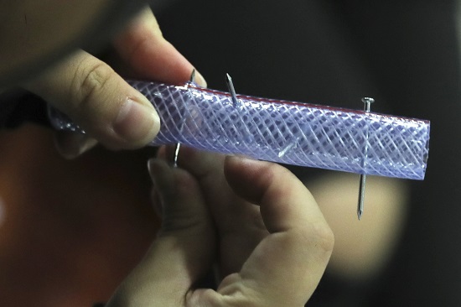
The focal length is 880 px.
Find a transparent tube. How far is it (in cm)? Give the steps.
Position in the image: (284, 132)
Edge pixels: (53, 111), (428, 148)
Size in the image = √((428 - 53)² + (148 - 111)²) = 377 px
Actual size ≈ 13.0 cm
Distance = focal length · actual size / size in the image = 880 · 13.0 / 377 = 30.3 cm
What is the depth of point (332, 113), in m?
0.303
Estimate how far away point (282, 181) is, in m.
0.317
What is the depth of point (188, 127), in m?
0.307
